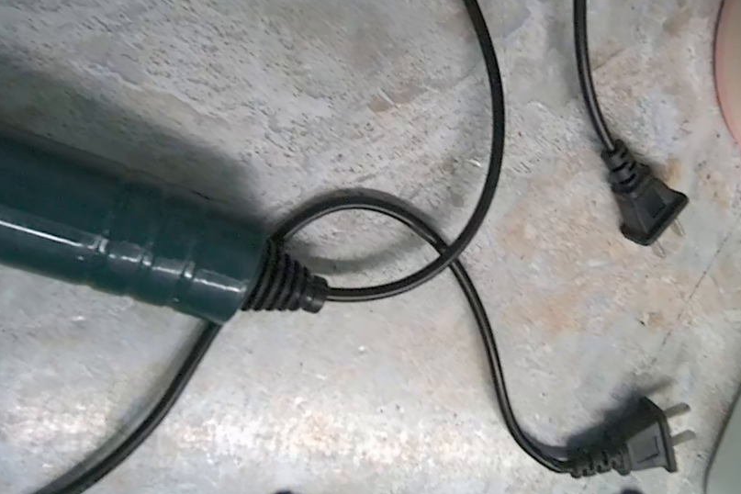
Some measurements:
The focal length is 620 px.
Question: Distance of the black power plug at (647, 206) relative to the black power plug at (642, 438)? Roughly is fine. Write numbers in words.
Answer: ten centimetres

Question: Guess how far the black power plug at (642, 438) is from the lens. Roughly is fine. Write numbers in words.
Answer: twenty-seven centimetres

